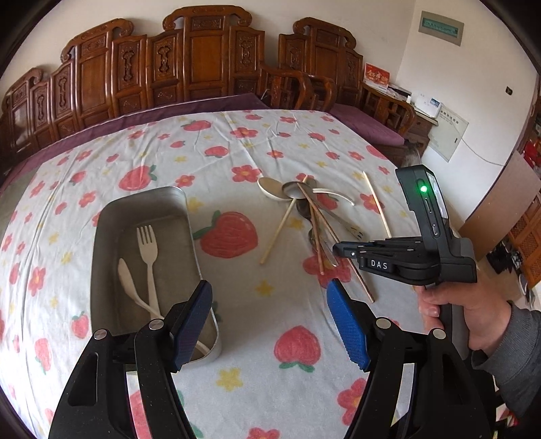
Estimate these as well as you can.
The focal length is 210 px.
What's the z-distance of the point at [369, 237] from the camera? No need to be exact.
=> 30 cm.
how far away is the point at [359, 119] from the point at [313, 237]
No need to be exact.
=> 109 cm.
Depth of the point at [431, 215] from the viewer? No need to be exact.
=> 13 cm.
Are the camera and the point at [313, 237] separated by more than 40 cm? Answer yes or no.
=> No.
